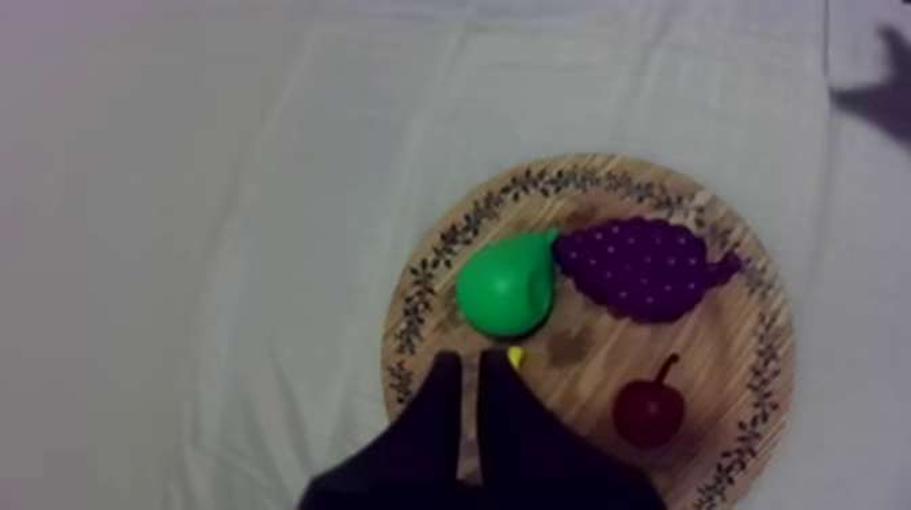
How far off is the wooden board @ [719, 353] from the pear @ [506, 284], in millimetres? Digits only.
169

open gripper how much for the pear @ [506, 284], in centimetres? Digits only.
7.1

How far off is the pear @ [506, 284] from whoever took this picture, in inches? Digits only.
14.3

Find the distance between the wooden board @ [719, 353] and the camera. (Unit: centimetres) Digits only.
34.9

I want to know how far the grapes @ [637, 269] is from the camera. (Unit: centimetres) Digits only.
34.0

